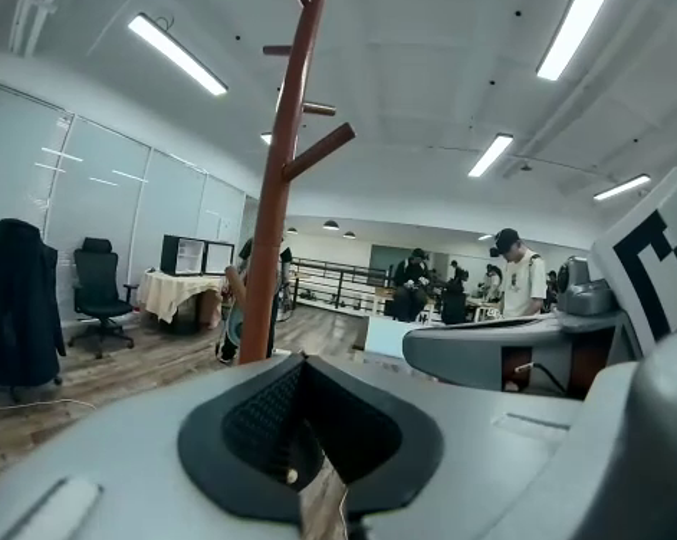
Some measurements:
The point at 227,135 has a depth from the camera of 3.30 metres.
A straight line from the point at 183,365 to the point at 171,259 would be 1.28 metres long.
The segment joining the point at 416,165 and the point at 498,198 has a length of 2.01 metres.
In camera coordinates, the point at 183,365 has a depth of 1.78 metres.
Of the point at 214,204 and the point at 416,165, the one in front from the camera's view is the point at 214,204.
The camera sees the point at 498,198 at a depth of 4.28 metres.
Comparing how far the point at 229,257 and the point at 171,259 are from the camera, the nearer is the point at 171,259.
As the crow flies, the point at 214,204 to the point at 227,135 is 1.38 metres.
